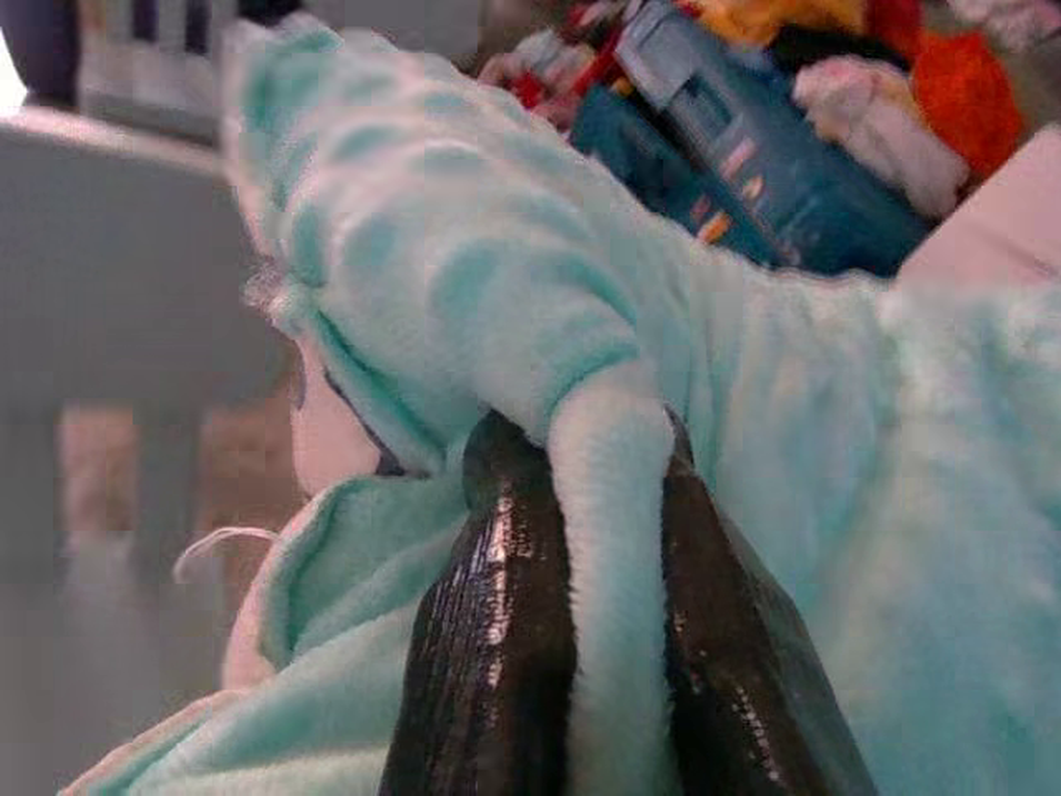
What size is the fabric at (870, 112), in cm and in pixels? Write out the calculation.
True size: about 24.6 cm
Edge pixels: (809, 66), (963, 183)
Size in pixels = sqrt((963 - 809)^2 + (183 - 66)^2) = 193 px
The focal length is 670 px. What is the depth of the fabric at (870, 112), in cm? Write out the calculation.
Distance = focal length * true size / size in pixels = 670 * 24.6 / 193 = 85.4 cm
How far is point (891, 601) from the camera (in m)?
0.102
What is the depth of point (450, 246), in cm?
9.1
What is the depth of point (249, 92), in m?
0.143
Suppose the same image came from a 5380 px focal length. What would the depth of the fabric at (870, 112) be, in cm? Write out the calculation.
Distance = focal length * true size / size in pixels = 5380 * 24.6 / 193 = 685.7 cm
